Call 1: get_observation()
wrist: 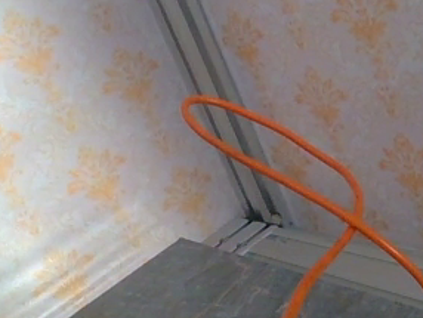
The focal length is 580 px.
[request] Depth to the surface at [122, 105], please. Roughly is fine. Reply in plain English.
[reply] That's 544 mm.
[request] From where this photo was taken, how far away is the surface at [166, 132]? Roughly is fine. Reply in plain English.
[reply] 569 mm.
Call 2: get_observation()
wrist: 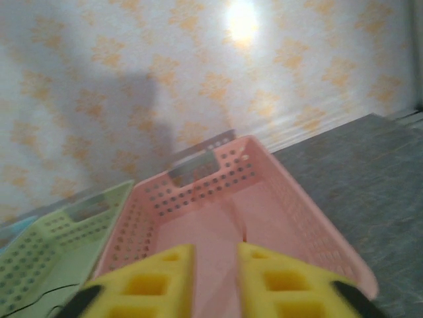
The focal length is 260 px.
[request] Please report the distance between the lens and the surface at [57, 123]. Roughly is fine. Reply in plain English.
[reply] Roughly 468 mm.
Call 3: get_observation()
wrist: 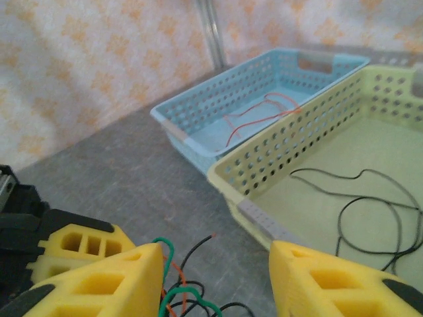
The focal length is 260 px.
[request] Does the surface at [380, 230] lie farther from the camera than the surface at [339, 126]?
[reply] no
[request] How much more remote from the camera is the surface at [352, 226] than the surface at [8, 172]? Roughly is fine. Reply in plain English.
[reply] Roughly 116 mm farther from the camera.
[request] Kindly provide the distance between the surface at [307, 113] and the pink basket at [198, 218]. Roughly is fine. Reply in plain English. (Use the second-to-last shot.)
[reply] Around 277 mm.
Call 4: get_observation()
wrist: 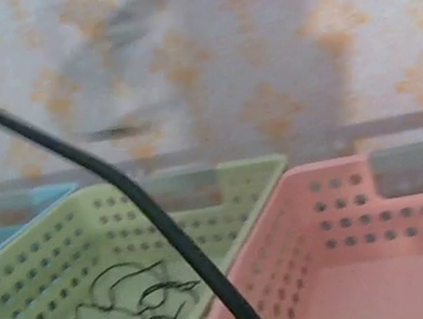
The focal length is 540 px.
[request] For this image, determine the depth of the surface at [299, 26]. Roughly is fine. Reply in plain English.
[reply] Roughly 439 mm from the viewpoint.
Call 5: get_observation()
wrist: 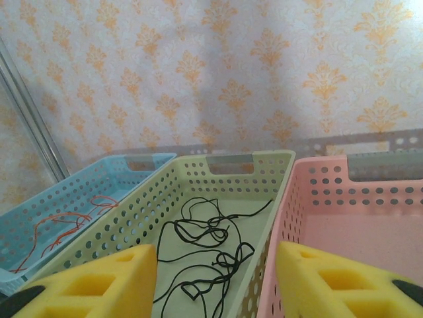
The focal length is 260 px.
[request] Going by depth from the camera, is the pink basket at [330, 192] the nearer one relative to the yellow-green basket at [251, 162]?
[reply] yes
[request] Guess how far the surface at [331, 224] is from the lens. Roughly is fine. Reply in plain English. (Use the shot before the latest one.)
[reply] Estimated at 381 mm.
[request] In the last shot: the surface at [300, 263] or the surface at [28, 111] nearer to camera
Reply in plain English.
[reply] Should be the surface at [300, 263].
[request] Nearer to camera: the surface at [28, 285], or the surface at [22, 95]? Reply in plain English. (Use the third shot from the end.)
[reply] The nearer one is the surface at [28, 285].
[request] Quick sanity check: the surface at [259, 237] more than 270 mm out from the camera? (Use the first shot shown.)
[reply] yes
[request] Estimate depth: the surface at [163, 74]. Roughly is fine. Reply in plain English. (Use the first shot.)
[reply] I'd estimate 565 mm.
